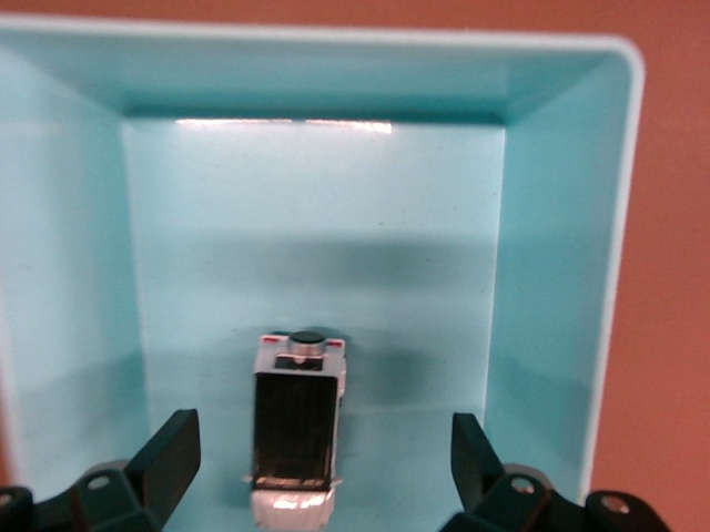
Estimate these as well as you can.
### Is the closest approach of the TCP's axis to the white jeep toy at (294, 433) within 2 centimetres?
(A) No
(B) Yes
A

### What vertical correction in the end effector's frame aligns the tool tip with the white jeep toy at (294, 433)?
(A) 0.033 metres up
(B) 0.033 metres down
B

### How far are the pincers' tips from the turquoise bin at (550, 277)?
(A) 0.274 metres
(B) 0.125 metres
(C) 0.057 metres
B

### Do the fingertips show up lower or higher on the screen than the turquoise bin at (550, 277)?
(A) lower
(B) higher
A

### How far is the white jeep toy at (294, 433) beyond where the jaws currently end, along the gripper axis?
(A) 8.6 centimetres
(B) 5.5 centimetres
B

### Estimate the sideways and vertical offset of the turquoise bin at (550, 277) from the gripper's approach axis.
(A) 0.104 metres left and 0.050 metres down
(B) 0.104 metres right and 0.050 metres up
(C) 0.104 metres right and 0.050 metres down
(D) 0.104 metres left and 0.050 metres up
B

